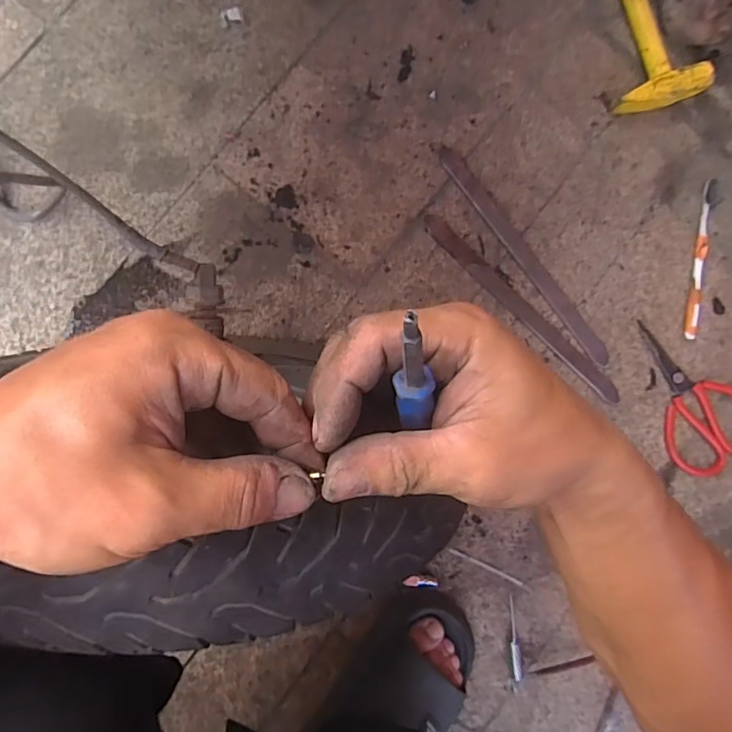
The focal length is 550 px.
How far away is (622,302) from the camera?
60.7 cm

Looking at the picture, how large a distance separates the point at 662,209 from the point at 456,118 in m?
0.251

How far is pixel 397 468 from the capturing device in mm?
189

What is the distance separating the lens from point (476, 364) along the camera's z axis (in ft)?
0.638

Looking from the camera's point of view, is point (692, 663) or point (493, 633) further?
point (493, 633)

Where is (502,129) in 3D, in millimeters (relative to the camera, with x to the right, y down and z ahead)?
(147, -255, 591)

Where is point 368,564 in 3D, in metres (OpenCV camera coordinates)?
(0.001, 0.088, 0.240)

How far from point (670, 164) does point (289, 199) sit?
422 mm

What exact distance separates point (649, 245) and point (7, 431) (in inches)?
25.20

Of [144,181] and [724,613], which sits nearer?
[724,613]

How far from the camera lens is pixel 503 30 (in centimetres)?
59.2

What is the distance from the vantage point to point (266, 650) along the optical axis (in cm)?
55.7

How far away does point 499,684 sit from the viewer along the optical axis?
0.589 meters

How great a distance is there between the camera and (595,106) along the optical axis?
606 mm

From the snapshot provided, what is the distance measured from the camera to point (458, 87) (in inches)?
23.11

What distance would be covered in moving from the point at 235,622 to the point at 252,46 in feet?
1.823

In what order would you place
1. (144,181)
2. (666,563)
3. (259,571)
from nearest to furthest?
(259,571), (666,563), (144,181)

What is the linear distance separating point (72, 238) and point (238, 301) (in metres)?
0.172

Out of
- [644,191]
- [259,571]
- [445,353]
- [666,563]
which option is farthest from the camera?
[644,191]

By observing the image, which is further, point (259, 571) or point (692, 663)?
point (692, 663)

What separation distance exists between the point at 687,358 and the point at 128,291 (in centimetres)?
60.6

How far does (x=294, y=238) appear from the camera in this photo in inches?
22.28

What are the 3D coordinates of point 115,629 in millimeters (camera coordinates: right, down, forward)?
(-95, 100, 206)
